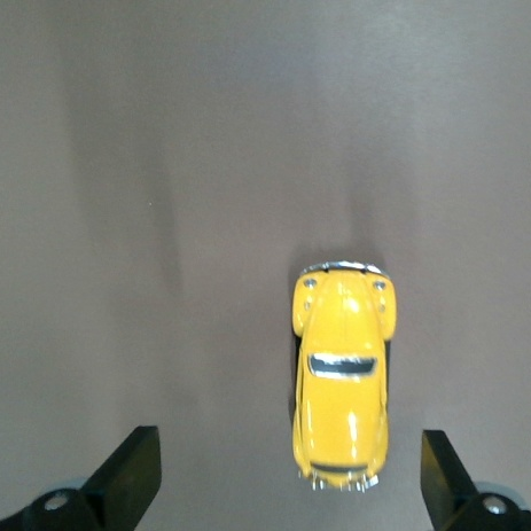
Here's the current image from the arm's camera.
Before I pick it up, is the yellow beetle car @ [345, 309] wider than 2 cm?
yep
